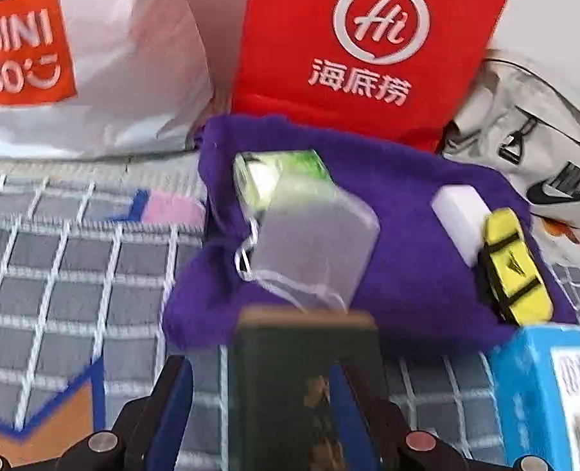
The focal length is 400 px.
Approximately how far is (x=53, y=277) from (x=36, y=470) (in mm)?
210

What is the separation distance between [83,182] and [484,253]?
34.2cm

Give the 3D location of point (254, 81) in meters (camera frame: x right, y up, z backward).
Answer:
(-0.032, 0.145, -0.349)

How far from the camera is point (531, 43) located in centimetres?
43.0

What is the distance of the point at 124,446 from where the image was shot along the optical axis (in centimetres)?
6.9

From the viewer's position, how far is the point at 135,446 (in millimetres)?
70

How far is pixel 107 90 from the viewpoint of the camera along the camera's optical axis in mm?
250

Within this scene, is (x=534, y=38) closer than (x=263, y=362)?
No

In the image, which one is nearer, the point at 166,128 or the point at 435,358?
the point at 435,358

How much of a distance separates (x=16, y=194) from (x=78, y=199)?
58 millimetres

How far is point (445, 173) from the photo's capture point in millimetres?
405

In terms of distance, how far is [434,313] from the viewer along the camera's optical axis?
29.8 cm

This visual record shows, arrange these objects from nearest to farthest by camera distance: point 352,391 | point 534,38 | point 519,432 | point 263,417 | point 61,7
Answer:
point 352,391 → point 263,417 → point 61,7 → point 519,432 → point 534,38

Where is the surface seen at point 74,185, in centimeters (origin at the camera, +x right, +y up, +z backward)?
(-17.8, 4.5, -29.3)

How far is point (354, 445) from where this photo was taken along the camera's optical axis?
0.09 m

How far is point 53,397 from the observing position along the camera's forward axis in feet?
0.62

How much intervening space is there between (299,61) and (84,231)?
233mm

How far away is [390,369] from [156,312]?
167 mm

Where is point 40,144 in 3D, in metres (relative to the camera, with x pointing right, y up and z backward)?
(-0.210, 0.083, -0.282)

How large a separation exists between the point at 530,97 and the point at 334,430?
414 mm

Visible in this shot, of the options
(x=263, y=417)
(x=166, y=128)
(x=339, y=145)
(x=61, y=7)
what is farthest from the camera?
(x=339, y=145)

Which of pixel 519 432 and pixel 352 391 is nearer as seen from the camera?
pixel 352 391

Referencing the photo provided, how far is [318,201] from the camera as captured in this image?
0.30m
